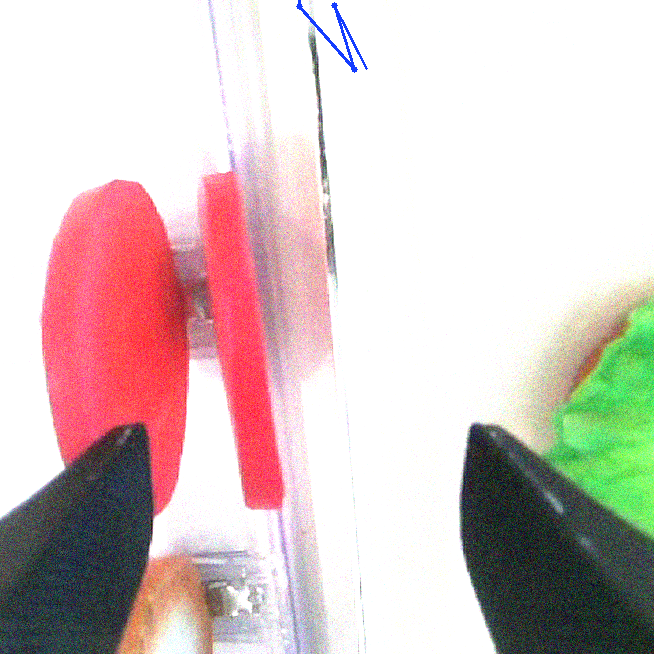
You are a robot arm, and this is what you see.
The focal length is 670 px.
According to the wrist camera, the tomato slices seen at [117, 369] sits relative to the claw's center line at 6 mm up.
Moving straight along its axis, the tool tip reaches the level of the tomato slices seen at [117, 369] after 20 mm.
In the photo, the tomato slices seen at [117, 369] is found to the left of the gripper.
